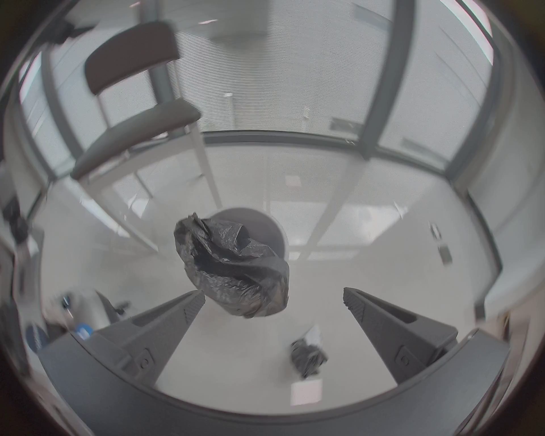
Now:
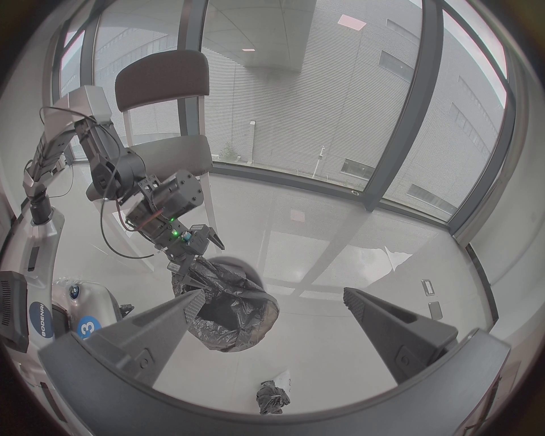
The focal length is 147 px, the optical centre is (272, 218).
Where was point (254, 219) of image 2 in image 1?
[252, 179]
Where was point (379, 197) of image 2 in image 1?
[373, 146]
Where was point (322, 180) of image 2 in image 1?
[315, 134]
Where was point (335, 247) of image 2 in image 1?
[340, 196]
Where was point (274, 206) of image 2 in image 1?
[270, 164]
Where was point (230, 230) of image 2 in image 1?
[229, 194]
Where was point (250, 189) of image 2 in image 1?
[242, 152]
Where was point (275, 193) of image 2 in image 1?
[269, 152]
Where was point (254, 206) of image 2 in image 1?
[250, 167]
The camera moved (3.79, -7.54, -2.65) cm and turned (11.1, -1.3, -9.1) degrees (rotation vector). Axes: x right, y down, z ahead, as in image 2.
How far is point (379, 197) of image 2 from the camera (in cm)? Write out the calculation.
Match in image 1: (373, 146)
Lens distortion: too large to triangulate
Depth by eye: about 99.9 cm
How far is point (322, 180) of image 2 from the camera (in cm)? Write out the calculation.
Match in image 1: (315, 134)
Lens distortion: too large to triangulate
Depth by eye: about 116.9 cm
